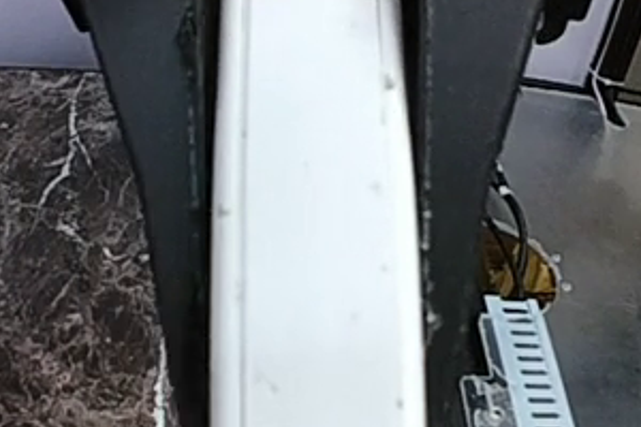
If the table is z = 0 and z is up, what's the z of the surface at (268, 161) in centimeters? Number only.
27.9
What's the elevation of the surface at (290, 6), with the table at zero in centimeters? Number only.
29.1
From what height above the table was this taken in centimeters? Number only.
32.9
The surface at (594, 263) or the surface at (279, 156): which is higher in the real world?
surface at (279, 156)
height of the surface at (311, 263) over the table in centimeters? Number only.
27.3
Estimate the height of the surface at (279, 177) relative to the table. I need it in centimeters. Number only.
27.8
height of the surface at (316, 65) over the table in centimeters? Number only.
28.7
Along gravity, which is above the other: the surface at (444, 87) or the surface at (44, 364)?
surface at (444, 87)
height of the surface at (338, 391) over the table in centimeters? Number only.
26.5
